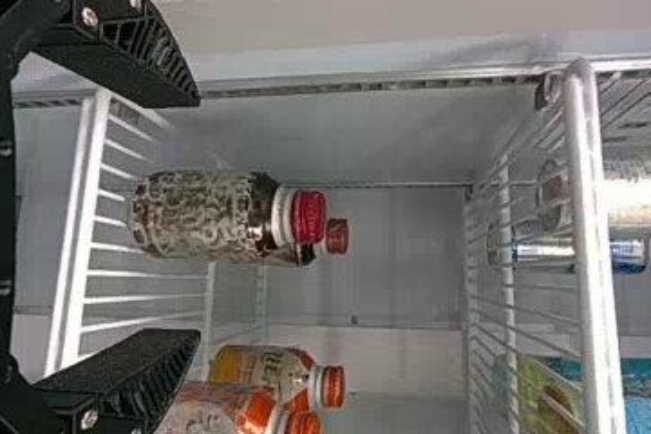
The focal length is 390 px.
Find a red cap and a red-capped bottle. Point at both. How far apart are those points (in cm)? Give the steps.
Red cap: at (310, 203), depth ≈ 27.3 cm
Red-capped bottle: at (221, 214), depth ≈ 25.7 cm
Difference in the image plane ≈ 5.7 cm
Depth difference = 27.3 − 25.7 = 1.6 cm
Total distance = √(difference in the image plane² + depth difference²) = √(5.7² + 1.6²) = 5.9 cm
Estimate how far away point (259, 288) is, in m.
0.54
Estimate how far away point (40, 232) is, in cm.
62.2
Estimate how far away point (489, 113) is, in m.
0.30
